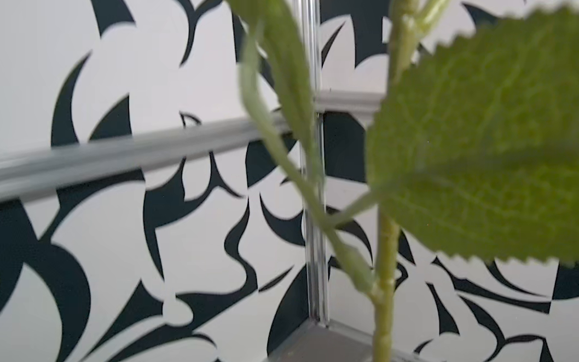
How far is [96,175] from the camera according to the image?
0.464 metres

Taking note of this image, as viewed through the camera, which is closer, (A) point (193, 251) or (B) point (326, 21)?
(A) point (193, 251)

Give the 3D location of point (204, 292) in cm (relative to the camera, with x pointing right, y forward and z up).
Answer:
(-12.9, 63.2, -17.2)

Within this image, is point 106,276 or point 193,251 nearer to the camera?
point 106,276

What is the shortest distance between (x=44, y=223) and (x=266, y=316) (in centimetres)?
42.5

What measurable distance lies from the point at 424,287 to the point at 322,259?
0.241 metres

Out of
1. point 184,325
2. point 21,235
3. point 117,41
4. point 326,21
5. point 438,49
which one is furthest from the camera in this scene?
point 326,21

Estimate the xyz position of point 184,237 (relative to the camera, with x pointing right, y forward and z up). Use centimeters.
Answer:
(-14.7, 59.3, -8.2)

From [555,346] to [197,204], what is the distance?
0.639m

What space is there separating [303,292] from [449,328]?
0.336m

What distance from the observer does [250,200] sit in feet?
2.258

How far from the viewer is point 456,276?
2.081ft

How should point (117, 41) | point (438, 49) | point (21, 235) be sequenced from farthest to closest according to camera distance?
point (117, 41) > point (21, 235) > point (438, 49)

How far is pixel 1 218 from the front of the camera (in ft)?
1.394

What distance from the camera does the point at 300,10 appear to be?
705 mm

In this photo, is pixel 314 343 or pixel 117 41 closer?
pixel 117 41

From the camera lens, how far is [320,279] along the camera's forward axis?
0.832 metres

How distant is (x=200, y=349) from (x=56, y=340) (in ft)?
0.713

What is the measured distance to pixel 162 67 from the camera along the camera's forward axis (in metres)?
0.536

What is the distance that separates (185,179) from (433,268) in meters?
0.459

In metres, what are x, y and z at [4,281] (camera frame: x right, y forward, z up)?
(-0.273, 0.433, -0.097)

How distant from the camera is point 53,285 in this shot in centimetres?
46.6

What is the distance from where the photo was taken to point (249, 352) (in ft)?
2.383
